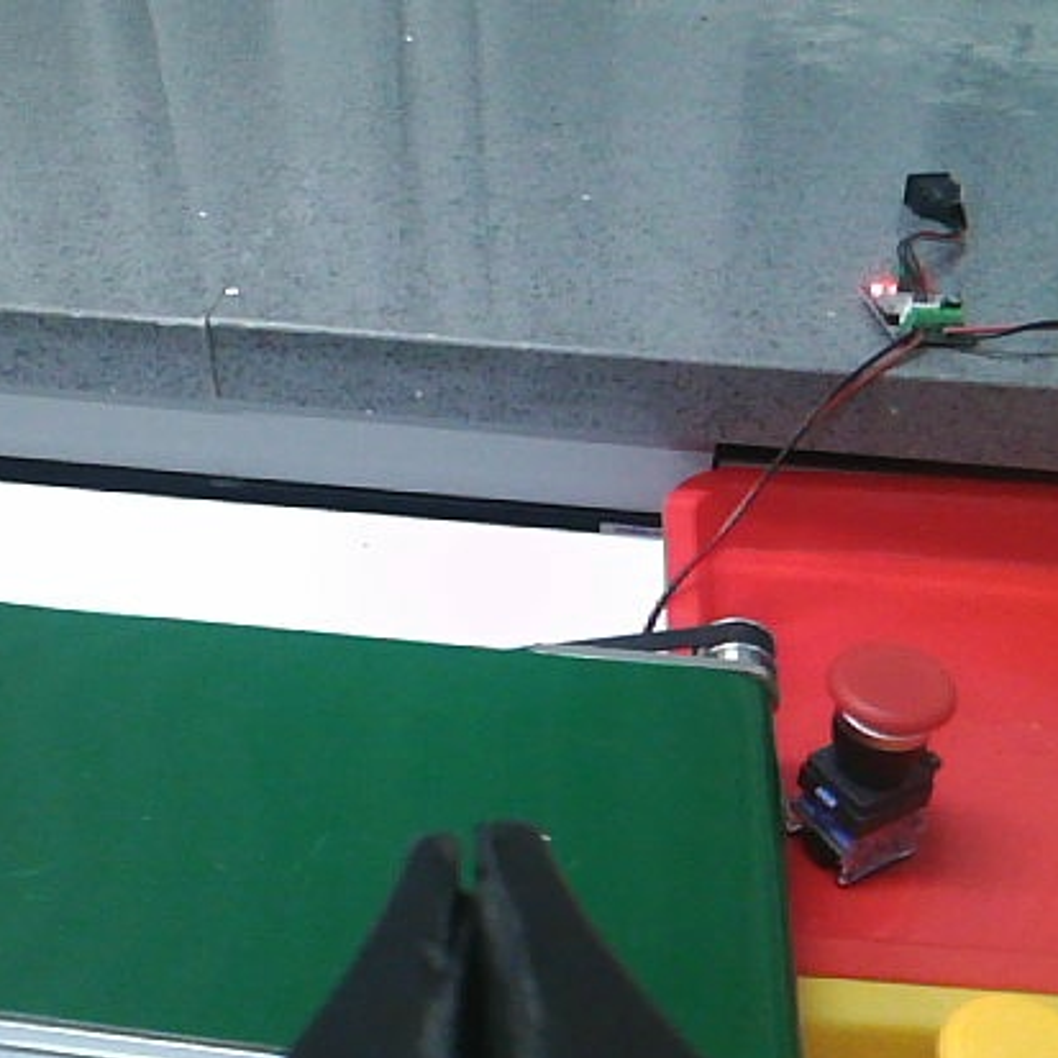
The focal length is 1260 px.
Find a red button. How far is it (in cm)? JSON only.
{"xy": [892, 690], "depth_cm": 38.3}
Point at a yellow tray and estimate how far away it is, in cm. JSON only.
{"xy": [869, 1031], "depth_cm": 34.8}
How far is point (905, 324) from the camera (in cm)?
51.3
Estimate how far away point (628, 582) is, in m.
0.548
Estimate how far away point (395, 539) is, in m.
0.571
